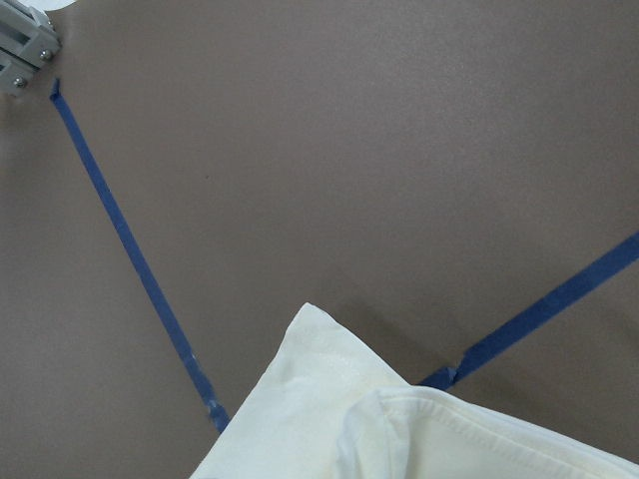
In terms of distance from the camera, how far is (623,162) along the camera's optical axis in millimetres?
220

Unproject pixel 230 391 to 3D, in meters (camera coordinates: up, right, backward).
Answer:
(-0.091, -0.054, -0.274)

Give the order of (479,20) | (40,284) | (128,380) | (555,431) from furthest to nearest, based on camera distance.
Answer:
(40,284)
(128,380)
(479,20)
(555,431)

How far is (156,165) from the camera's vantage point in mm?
327

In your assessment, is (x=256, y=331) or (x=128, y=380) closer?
(x=256, y=331)

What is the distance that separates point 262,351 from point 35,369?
0.186 metres

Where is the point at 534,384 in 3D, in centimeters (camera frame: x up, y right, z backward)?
(-6.9, 10.0, -21.6)

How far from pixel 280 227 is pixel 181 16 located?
18.8 centimetres

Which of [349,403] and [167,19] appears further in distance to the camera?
[167,19]

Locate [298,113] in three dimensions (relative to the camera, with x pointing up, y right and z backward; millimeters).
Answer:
(79, -14, -292)

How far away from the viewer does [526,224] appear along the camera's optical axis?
0.231 m

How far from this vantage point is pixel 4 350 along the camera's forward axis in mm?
349

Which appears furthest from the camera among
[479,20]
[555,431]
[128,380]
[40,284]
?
[40,284]

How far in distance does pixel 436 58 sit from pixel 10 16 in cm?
31.3

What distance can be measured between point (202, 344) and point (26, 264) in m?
0.175

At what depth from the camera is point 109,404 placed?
12.00 inches

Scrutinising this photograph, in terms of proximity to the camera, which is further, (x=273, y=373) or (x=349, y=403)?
(x=273, y=373)

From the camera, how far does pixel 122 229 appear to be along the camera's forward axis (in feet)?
1.075

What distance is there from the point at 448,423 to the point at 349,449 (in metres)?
0.053

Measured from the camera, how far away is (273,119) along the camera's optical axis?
29.8 centimetres

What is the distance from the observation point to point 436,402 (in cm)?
21.0

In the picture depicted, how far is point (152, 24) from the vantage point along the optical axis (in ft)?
1.162

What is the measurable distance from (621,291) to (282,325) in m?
0.173
